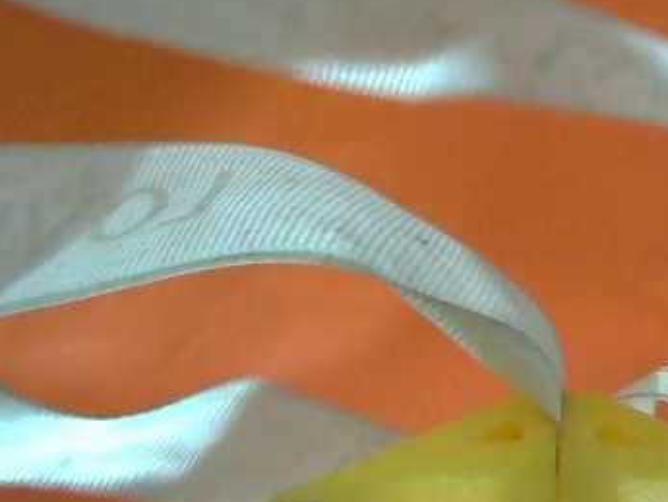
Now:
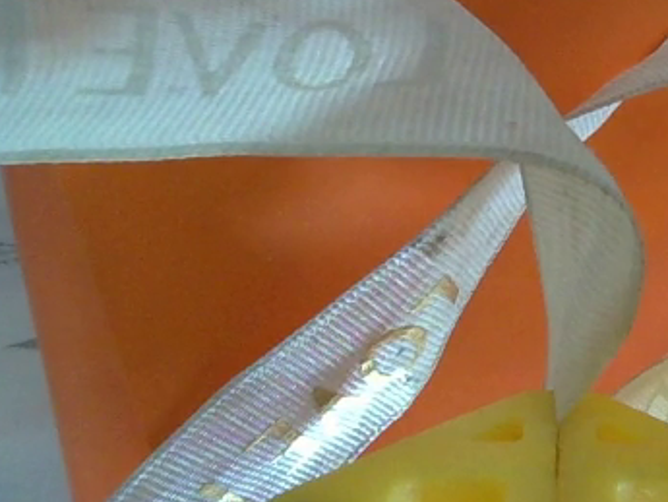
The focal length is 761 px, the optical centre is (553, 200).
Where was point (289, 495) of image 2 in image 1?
on the gripper
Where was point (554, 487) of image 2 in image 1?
on the gripper
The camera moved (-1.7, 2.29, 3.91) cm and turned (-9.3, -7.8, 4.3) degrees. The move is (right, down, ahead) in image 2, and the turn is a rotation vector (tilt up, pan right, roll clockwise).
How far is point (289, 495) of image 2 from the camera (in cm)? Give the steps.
Same point in image 1: it moves with the camera, so can't triangulate
Depth by eye: about 6.8 cm
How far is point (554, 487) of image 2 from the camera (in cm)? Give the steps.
Same point in image 1: it moves with the camera, so can't triangulate
Depth by eye: about 7.0 cm
